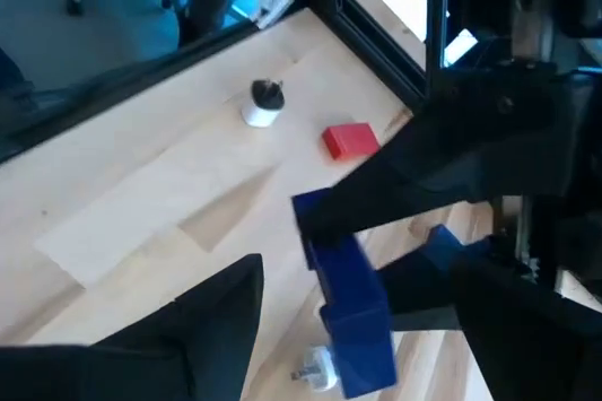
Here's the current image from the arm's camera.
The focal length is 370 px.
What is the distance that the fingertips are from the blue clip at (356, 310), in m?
0.021 meters
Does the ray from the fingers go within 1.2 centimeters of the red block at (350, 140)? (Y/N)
N
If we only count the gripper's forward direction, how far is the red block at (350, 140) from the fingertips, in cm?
29.9 centimeters
